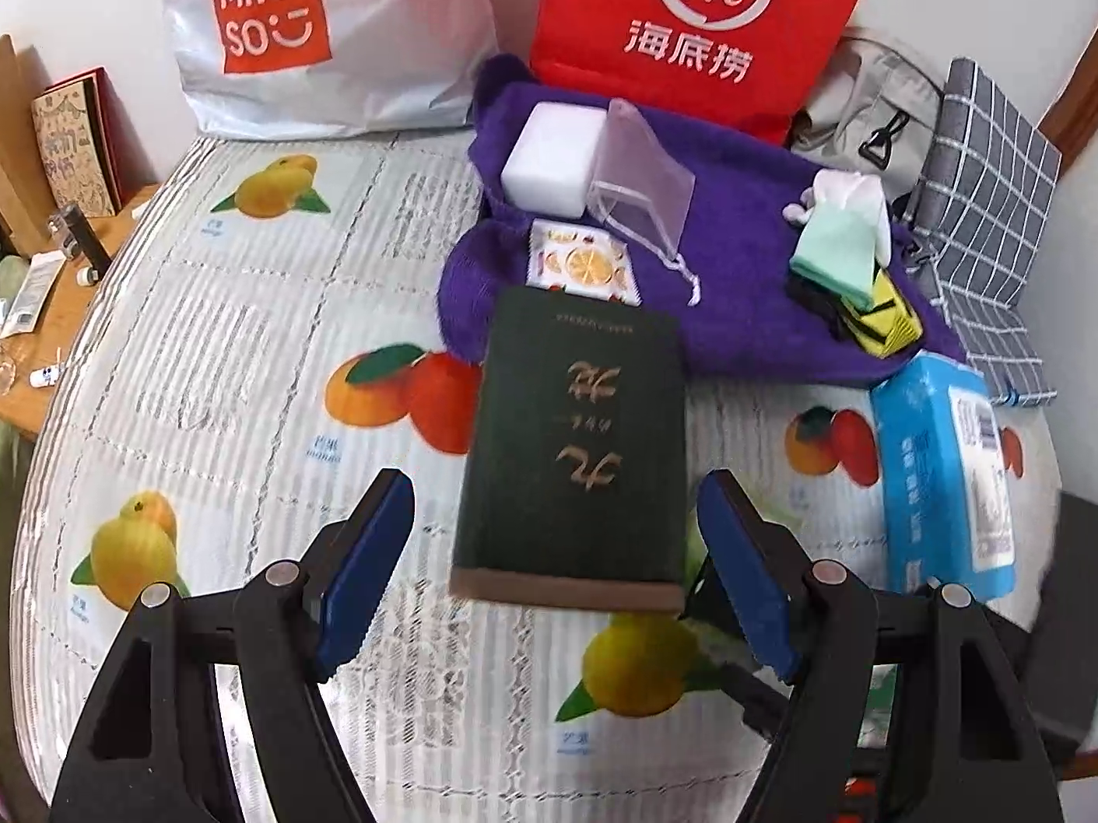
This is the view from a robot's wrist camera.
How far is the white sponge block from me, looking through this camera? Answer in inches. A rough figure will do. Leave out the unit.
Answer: 10
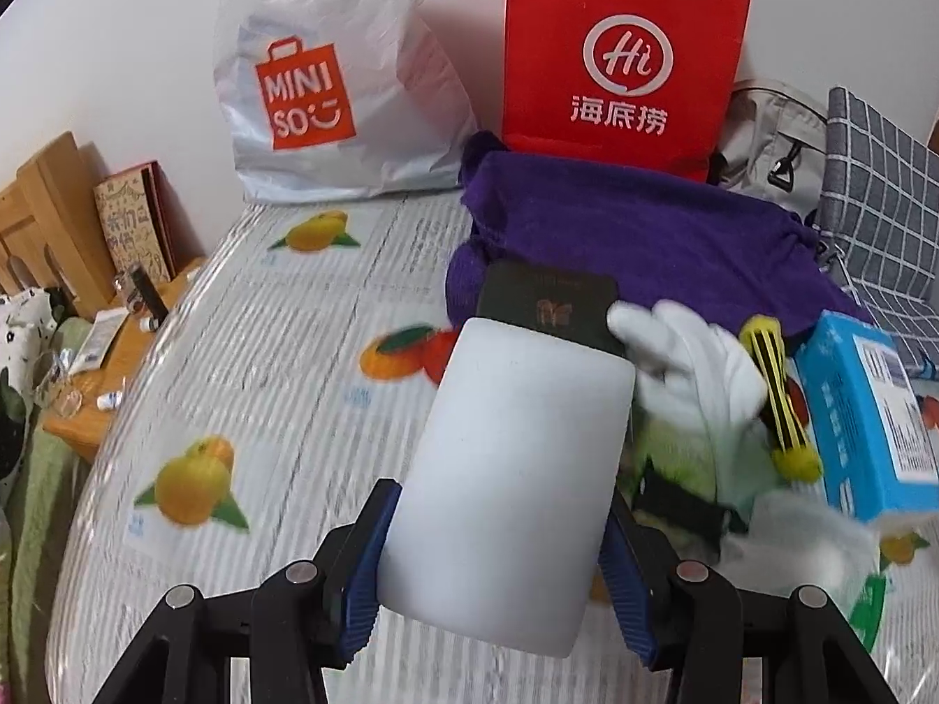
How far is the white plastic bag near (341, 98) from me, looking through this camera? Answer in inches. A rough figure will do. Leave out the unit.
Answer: 11
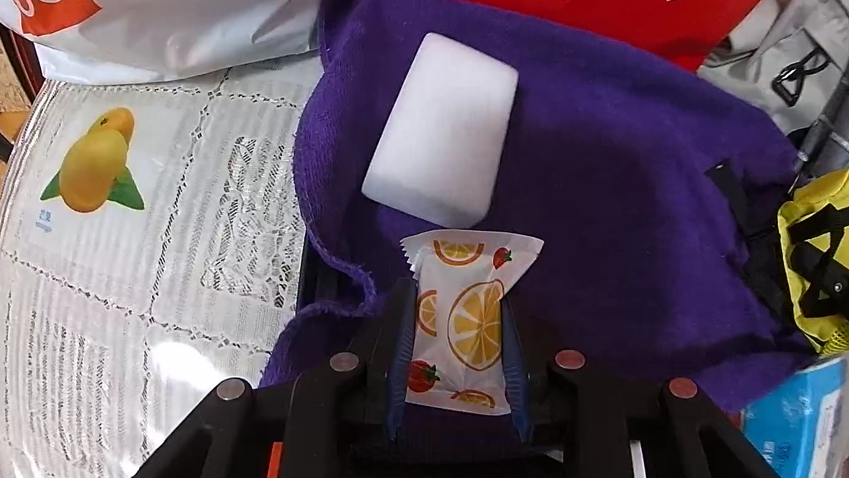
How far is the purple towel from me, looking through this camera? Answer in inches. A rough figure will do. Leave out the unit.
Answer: 9
